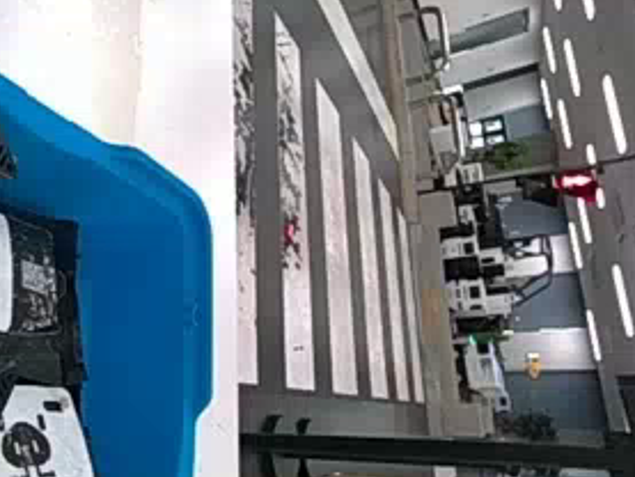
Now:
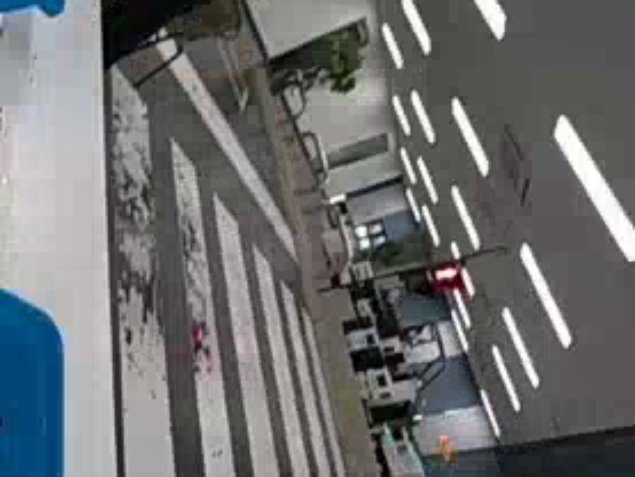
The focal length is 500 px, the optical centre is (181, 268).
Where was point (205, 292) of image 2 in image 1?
[299, 186]
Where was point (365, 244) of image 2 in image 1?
[478, 143]
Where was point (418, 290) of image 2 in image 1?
[536, 197]
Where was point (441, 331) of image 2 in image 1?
[553, 245]
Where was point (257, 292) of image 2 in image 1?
[353, 189]
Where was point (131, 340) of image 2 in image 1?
hidden
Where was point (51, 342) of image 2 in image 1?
[201, 225]
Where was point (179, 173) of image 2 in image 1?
[282, 53]
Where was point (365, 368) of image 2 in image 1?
[458, 277]
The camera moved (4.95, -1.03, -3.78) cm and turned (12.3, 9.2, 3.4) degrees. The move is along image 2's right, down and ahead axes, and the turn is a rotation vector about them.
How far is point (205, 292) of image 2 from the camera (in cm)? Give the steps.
In image 1: (299, 186)
Lens distortion: small
Corrected for the turn = (299, 186) rotated by (-12.3, -9.2, -3.4) degrees = (214, 291)
Disparity in x = 214 − 205 = 9 px, too small to triangulate
Depth by eye ≈ 314.2 cm
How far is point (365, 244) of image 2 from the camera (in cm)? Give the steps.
In image 1: (478, 143)
Lens distortion: small
Corrected for the turn = (478, 143) rotated by (-12.3, -9.2, -3.4) degrees = (367, 245)
Disparity in x = 367 − 365 = 2 px, too small to triangulate
Depth by eye ≈ 786.4 cm
